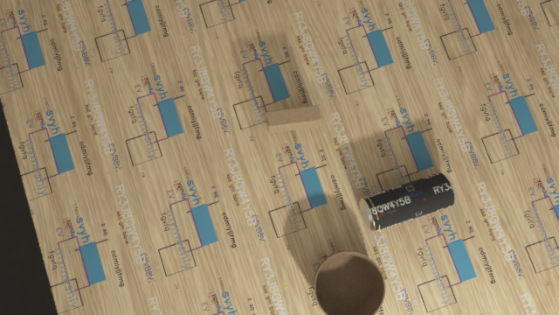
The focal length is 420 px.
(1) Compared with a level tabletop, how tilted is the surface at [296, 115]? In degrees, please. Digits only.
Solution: 0
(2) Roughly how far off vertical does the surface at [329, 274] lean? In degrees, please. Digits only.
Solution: 90
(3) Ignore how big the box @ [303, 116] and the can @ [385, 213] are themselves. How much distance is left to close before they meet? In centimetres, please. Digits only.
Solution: 13
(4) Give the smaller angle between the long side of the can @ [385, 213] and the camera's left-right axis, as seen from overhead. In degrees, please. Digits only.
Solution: 18
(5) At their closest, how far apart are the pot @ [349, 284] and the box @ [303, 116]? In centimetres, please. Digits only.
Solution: 19
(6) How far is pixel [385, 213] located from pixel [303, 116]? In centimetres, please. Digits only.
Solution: 18
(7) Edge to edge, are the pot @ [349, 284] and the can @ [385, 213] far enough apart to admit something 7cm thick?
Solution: No.
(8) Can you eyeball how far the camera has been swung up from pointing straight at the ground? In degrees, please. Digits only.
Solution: 7
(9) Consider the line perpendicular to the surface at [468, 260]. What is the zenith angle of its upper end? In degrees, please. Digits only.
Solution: 0
